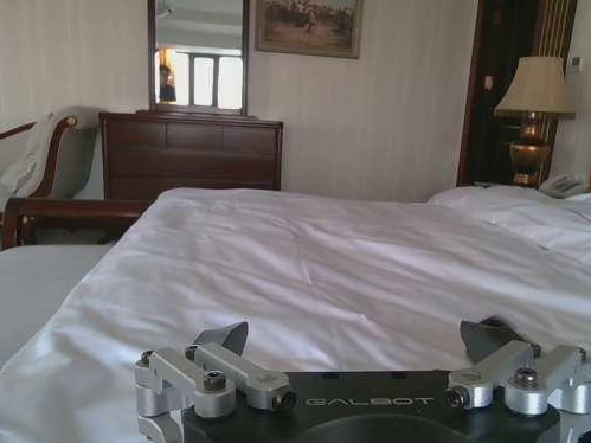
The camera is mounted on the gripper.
Work out how far pixel (235, 229) is from the camera's viewpoint. In m, please. Leave out the unit.
1.19
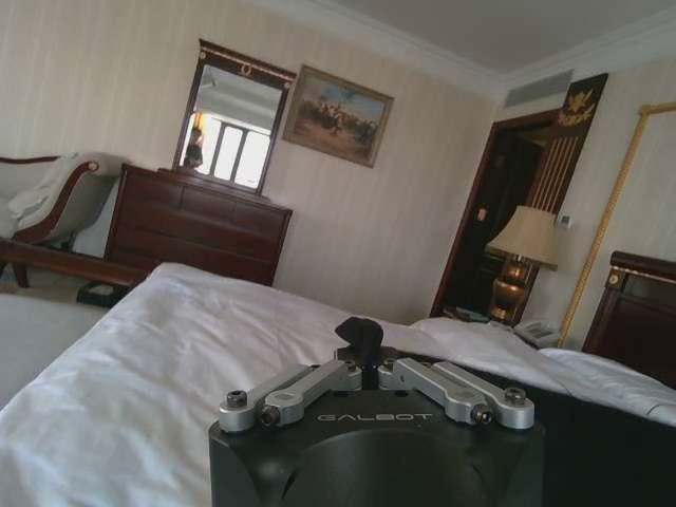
Work out how far pixel (80, 61) is from the camera's viewpoint. In m, please. Leave out the unit.
2.93
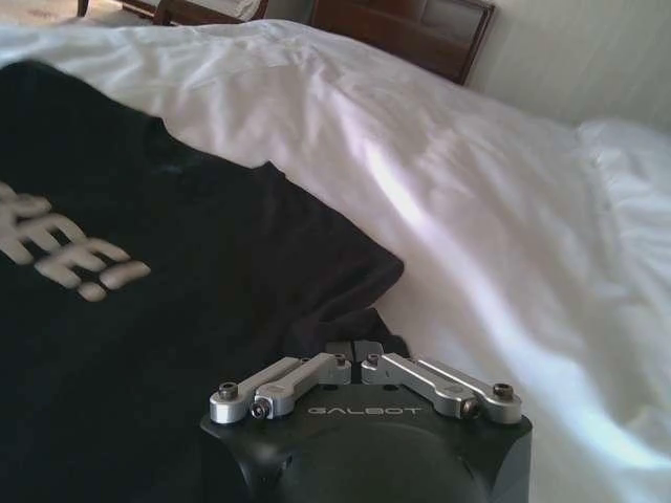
Work out how far pixel (604, 366) is from the camera's viewpoint. In m, please. Leave out the unit.
0.33
